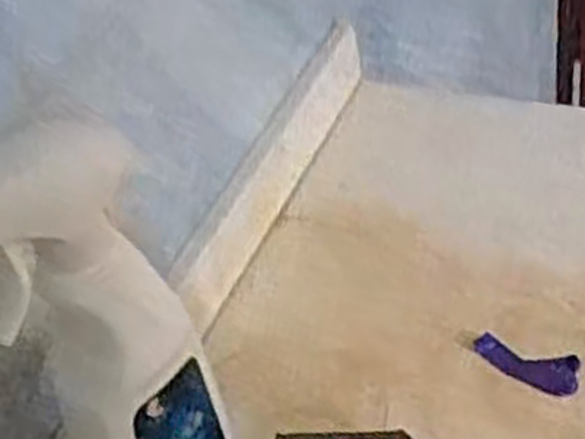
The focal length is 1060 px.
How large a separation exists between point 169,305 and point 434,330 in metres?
0.250

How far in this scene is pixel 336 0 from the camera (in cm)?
92.2

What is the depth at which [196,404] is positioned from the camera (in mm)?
511

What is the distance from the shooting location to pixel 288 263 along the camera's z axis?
0.749m

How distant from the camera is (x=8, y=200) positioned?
409 millimetres

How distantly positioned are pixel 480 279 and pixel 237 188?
0.183 metres

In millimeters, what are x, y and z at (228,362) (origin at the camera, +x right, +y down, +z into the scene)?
(-40, 91, 675)

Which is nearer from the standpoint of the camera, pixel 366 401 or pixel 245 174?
pixel 366 401

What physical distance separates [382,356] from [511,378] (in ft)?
0.280

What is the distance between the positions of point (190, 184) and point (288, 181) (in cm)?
12.9

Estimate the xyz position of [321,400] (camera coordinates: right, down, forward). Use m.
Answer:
(0.018, 0.112, 0.655)

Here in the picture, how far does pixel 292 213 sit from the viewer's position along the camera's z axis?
79.5cm

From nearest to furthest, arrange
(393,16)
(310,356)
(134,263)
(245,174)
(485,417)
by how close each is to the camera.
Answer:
1. (134,263)
2. (485,417)
3. (310,356)
4. (245,174)
5. (393,16)

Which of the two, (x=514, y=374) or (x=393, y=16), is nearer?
(x=514, y=374)

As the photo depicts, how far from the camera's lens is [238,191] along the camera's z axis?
2.499 ft

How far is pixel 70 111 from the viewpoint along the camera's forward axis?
0.554 m

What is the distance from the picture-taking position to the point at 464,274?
0.716 metres

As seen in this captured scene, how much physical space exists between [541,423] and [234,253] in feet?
0.815

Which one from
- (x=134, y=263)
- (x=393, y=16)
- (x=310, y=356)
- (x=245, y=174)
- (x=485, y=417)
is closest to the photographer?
(x=134, y=263)

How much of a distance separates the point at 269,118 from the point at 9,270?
0.407 meters

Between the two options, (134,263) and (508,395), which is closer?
(134,263)

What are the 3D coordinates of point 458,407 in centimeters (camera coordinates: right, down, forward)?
(10.0, 11.3, 62.7)

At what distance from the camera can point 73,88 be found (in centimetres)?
56.1
